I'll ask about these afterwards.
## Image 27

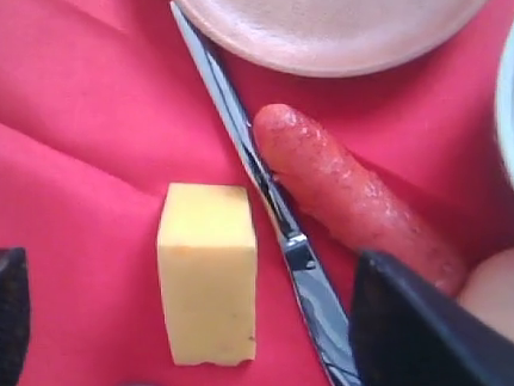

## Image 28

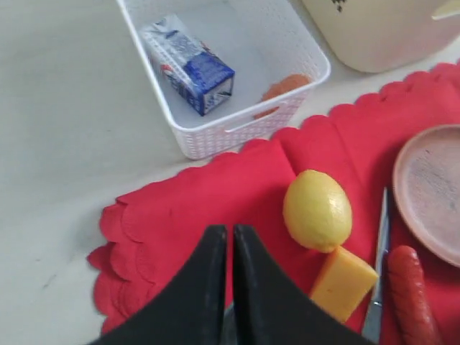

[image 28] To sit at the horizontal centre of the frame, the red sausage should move left.
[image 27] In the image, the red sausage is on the right.
